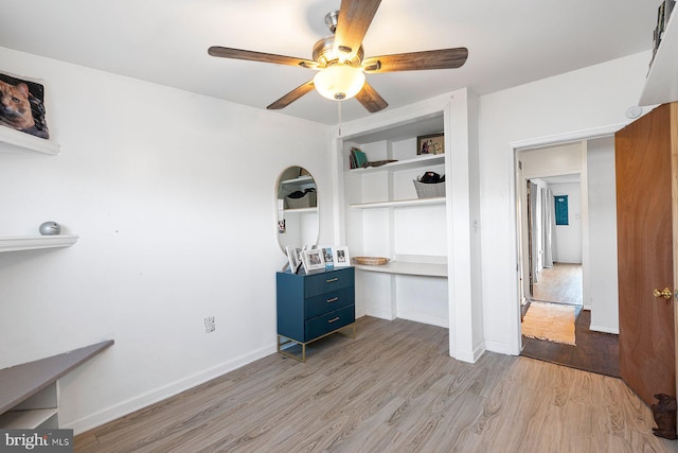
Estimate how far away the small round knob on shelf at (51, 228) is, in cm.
188.0
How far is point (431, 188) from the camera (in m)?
3.354
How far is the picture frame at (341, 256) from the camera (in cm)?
342.0
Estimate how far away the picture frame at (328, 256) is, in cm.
334.0
